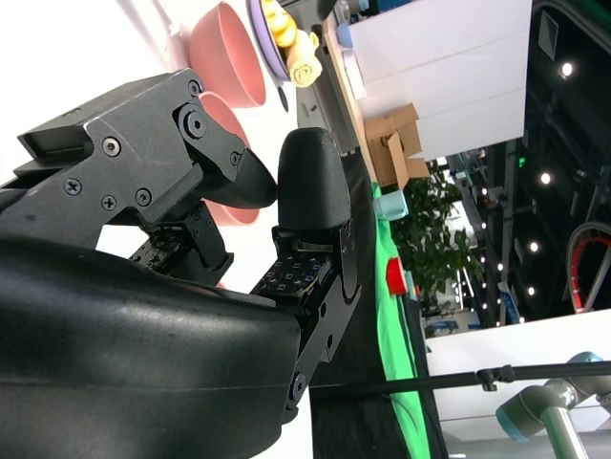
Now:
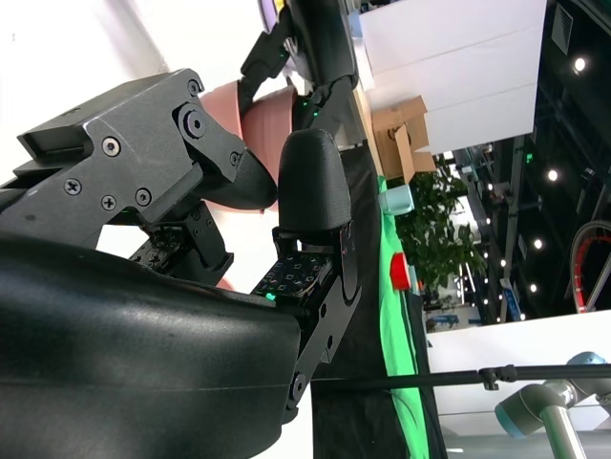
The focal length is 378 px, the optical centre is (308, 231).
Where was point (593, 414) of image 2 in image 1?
[594, 415]
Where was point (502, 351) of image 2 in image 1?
[501, 354]
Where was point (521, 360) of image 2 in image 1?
[519, 362]
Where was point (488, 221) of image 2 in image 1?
[483, 225]
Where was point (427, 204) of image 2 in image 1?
[422, 210]
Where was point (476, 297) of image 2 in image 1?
[475, 302]
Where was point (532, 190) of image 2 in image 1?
[526, 194]
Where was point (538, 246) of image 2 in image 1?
[534, 249]
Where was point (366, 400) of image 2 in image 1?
[365, 405]
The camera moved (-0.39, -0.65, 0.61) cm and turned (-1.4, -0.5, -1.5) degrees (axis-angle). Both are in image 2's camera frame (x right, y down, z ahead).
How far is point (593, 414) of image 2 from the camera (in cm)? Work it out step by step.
In image 1: (594, 415)
Lens distortion: small
With the camera's turn undone = (594, 415) rotated by (1.4, 0.5, 1.5) degrees = (591, 412)
Parallax in x = 591 - 593 = -2 px, too small to triangulate
Depth by eye ≈ 164.6 cm
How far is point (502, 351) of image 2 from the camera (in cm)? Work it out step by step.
In image 1: (501, 354)
Lens distortion: small
With the camera's turn undone = (501, 354) rotated by (1.4, 0.5, 1.5) degrees = (500, 349)
Parallax in x = 500 - 502 = -2 px, too small to triangulate
Depth by eye ≈ 213.9 cm
